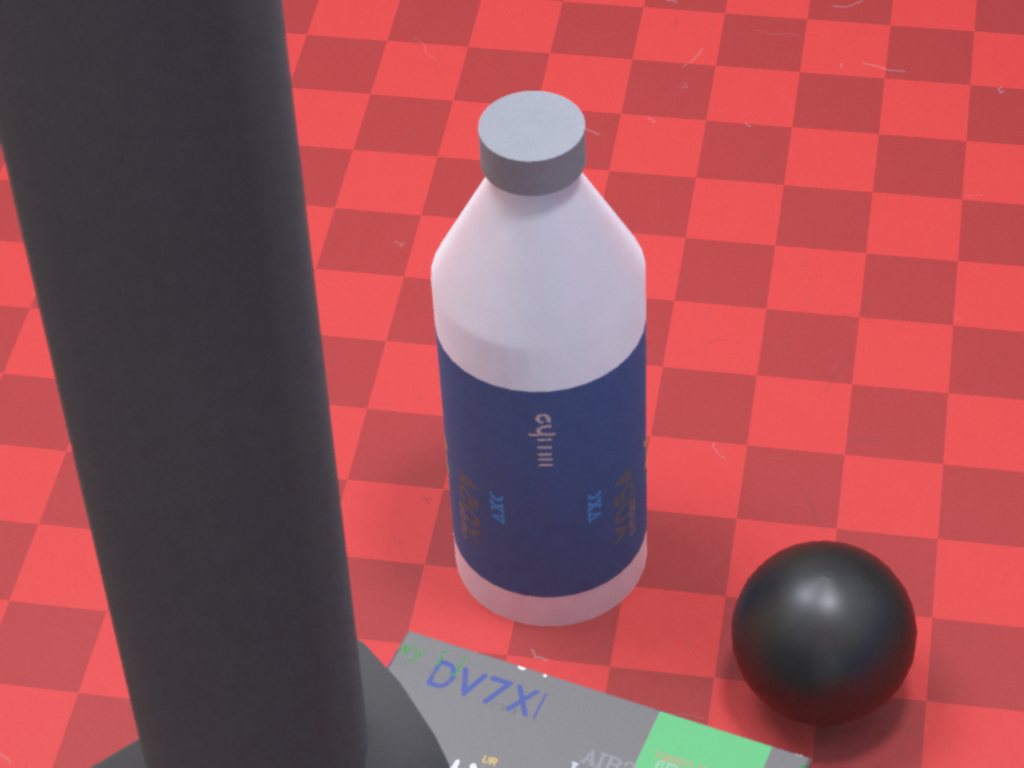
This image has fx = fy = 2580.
**Question:** For this image, is the bottle at 543,375 less than 60 in away from the camera? Answer yes or no.
**Answer:** Yes

**Question:** Who's closer to the camera, the ball at 824,633 or the spot at pixel 379,73? Tell me briefly.
**Answer:** I'd say the ball at 824,633.

**Question:** nearer the camera? the spot at pixel 490,329 or the spot at pixel 179,615
Tell me briefly.
**Answer:** The spot at pixel 179,615, it seems.

**Question:** Find the depth of the spot at pixel 842,571. Measure in inches. Tell me briefly.
**Answer:** Roughly 30.5 in.

**Question:** Find the depth of the spot at pixel 152,633. Measure in inches. Tell me briefly.
**Answer:** Its depth is about 19.9 in.

**Question:** Estimate how far from the lens the spot at pixel 602,565 is. Measure in inches. Tell me briefly.
**Answer:** I'd estimate 32.3 in.

**Question:** How far away from the viewer does the spot at pixel 831,203 sit? Measure in inches. Tell me briefly.
**Answer:** About 38.1 in from the camera.

